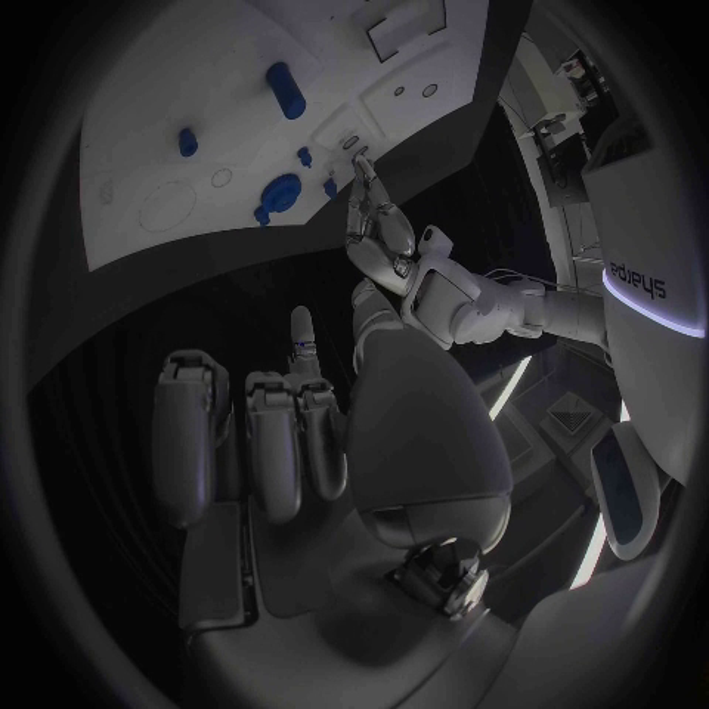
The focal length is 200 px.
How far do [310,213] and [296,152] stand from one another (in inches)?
7.34

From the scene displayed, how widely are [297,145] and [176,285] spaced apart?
282mm

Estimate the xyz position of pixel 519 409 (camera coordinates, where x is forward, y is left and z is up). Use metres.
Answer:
(1.916, -2.102, -0.559)

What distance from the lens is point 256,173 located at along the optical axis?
17.8 cm

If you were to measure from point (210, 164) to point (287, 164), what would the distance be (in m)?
0.101

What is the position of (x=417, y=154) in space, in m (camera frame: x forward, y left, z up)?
(0.328, -0.142, 0.342)

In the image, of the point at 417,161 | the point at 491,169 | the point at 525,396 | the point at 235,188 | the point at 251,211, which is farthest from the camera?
the point at 525,396

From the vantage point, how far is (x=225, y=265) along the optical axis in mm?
340

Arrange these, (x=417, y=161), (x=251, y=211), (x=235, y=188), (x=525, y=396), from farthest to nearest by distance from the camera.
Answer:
(x=525, y=396), (x=417, y=161), (x=251, y=211), (x=235, y=188)

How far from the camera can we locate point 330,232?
56.4 centimetres

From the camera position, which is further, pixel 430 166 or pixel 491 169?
pixel 491 169

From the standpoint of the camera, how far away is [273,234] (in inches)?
14.22

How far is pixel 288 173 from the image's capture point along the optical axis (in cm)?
21.6

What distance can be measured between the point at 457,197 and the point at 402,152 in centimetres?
105.5

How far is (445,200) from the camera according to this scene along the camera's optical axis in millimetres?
1030

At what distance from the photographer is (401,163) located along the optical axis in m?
0.344

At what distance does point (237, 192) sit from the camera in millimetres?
186

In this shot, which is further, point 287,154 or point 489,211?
point 489,211

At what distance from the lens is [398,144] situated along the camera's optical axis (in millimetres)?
261

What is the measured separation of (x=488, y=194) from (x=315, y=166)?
1.354 meters

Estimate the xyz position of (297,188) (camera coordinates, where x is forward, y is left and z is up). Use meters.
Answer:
(0.235, 0.074, 0.186)

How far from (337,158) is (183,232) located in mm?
225
